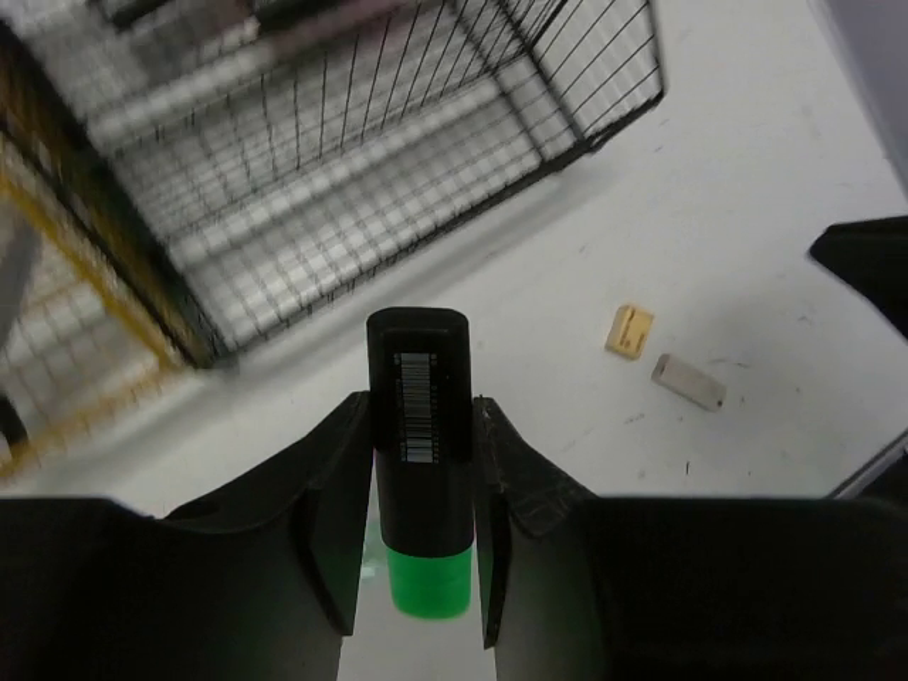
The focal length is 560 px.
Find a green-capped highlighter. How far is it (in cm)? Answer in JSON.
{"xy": [420, 393], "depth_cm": 13.4}
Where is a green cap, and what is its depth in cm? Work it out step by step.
Position in the image: (430, 588)
Opposite edges: (391, 584), (470, 582)
Size in the image = sqrt((470 - 391)**2 + (584 - 582)**2) = 79 px
True size ~ 2.2 cm
Depth = focal length * true size / size in the image = 560 * 2.2 / 79 = 15.6 cm
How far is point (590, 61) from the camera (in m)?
0.39
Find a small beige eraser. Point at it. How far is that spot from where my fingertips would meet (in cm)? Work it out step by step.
Where the fingertips would meet: at (423, 408), depth ~ 14.9 cm
Small beige eraser: at (632, 325), depth ~ 38.0 cm
Ahead = object depth - fingertip depth = 38.0 - 14.9 = 23.1 cm
Right of the fingertips ~ 13.4 cm
Down from the fingertips ~ -3.1 cm
Distance = sqrt(ahead**2 + right**2 + down**2) = sqrt(23.1**2 + 13.4**2 + (-3.1)**2) = 26.9 cm
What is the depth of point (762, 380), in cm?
42.0
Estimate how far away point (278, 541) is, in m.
0.06
